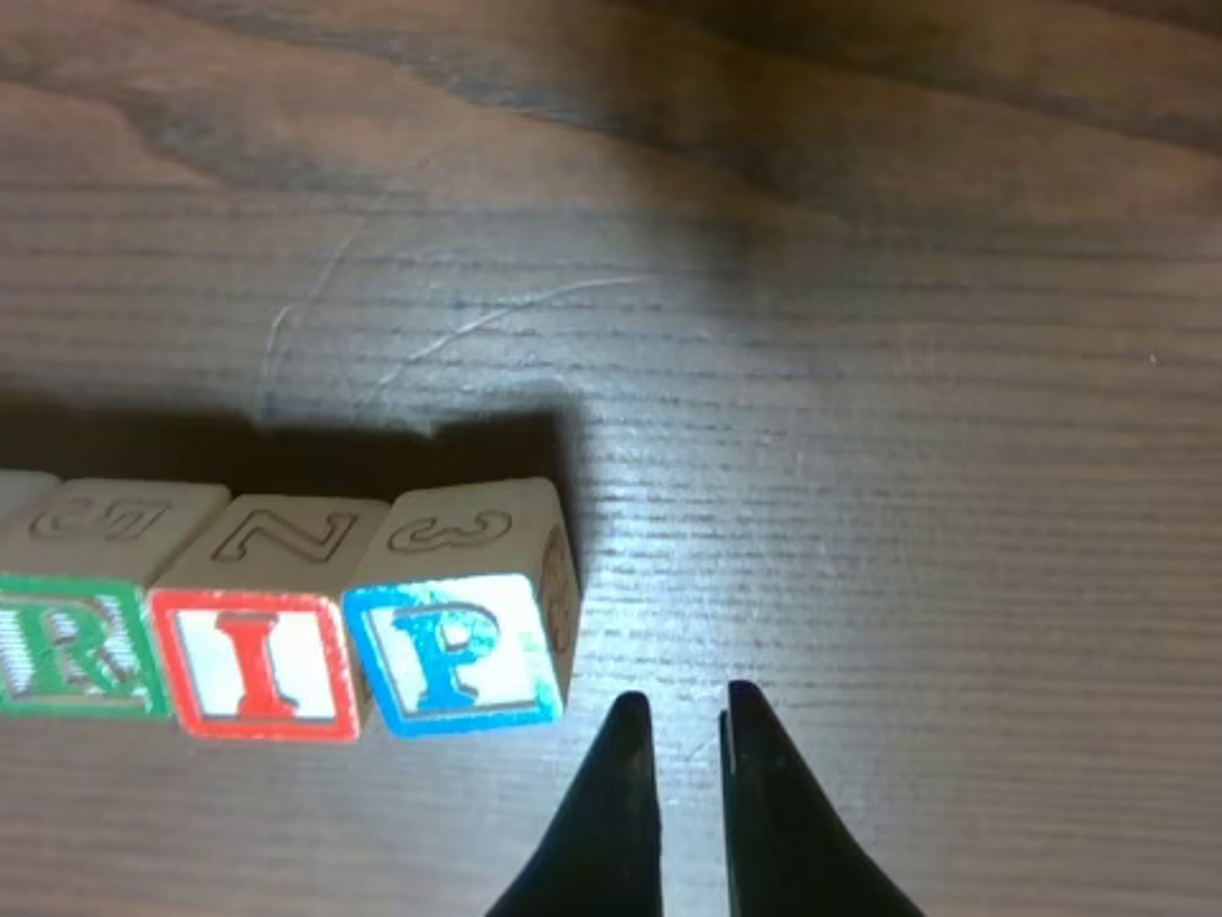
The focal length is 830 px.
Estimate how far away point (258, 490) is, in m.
0.151
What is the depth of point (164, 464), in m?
0.148
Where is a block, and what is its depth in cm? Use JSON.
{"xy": [462, 597], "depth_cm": 12.5}
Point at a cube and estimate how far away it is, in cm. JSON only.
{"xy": [248, 622], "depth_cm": 12.7}
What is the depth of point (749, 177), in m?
0.127
